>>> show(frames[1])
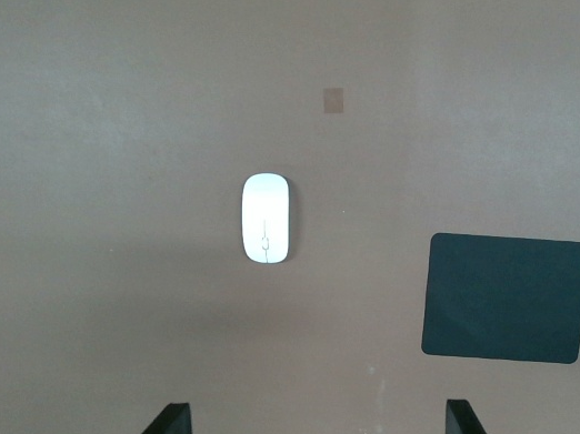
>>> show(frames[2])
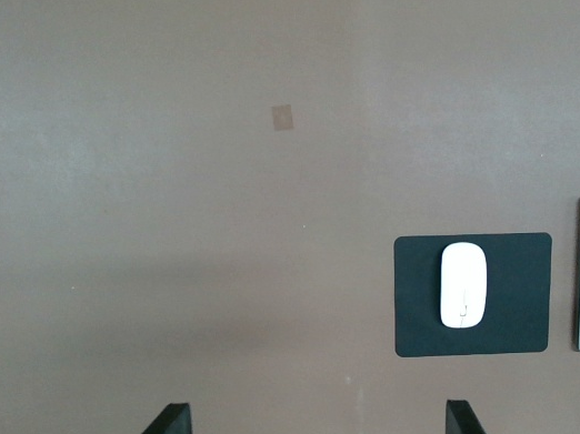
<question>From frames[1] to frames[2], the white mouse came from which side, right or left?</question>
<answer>left</answer>
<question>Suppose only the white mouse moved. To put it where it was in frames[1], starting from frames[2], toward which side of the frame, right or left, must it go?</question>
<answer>left</answer>
